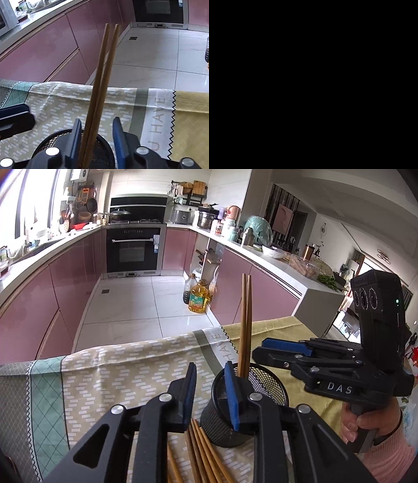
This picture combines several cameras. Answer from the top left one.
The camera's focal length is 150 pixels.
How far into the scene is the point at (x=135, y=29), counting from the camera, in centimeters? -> 219.8 cm.
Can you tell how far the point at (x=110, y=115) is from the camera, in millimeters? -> 270 mm.
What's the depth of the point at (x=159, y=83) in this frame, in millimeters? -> 1297 mm.
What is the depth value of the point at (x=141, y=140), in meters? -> 0.223 m.
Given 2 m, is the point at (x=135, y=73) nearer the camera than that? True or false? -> True.
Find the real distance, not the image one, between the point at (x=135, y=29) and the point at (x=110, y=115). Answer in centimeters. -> 217.8 cm.
